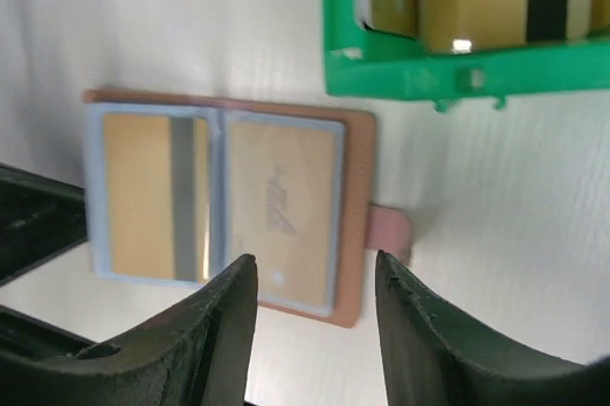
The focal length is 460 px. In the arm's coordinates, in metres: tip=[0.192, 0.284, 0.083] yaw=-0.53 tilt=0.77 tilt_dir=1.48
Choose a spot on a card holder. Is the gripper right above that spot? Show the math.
Card holder: at (357, 209)
Spot straight below the gripper: (374, 219)
Offset right in the image ≈ -0.007 m
Offset up in the image ≈ 0.005 m
Image right, in the arm's axes = (cos(yaw), sin(yaw)) = (cos(-0.53), sin(-0.53)) = (0.863, -0.506)
Image up, in the arm's axes = (-sin(yaw), cos(yaw)) = (0.506, 0.863)
Move = offset right × image right + offset up × image up = -0.007 × (0.863, -0.506) + 0.005 × (0.506, 0.863) = (-0.004, 0.008) m
Goal = tip + move = (0.192, 0.284) + (-0.004, 0.008) = (0.188, 0.292) m
Length of the move = √((-0.004)² + 0.008²) = 0.009 m
Lined up (within 0.02 m)? 0.009 < 0.02, so yes
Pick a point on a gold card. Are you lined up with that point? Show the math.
Gold card: at (288, 197)
Spot straight below the gripper: (374, 219)
Offset right in the image ≈ -0.040 m
Offset up in the image ≈ 0.008 m
Image right, in the arm's axes = (cos(yaw), sin(yaw)) = (cos(-0.53), sin(-0.53)) = (0.863, -0.506)
Image up, in the arm's axes = (-sin(yaw), cos(yaw)) = (0.506, 0.863)
Move = offset right × image right + offset up × image up = -0.040 × (0.863, -0.506) + 0.008 × (0.506, 0.863) = (-0.030, 0.027) m
Goal = tip + move = (0.192, 0.284) + (-0.030, 0.027) = (0.162, 0.311) m
Length of the move = √((-0.030)² + 0.027²) = 0.040 m
Lined up (within 0.02 m)? 0.040 ≥ 0.02, so no
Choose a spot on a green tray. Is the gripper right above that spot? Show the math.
Green tray: at (505, 67)
Spot straight below the gripper: (374, 219)
Offset right in the image ≈ 0.053 m
Offset up in the image ≈ 0.059 m
Image right, in the arm's axes = (cos(yaw), sin(yaw)) = (cos(-0.53), sin(-0.53)) = (0.863, -0.506)
Image up, in the arm's axes = (-sin(yaw), cos(yaw)) = (0.506, 0.863)
Move = offset right × image right + offset up × image up = 0.053 × (0.863, -0.506) + 0.059 × (0.506, 0.863) = (0.076, 0.024) m
Goal = tip + move = (0.192, 0.284) + (0.076, 0.024) = (0.268, 0.308) m
Length of the move = √(0.076² + 0.024²) = 0.080 m
Lined up (within 0.02 m)? 0.080 ≥ 0.02, so no
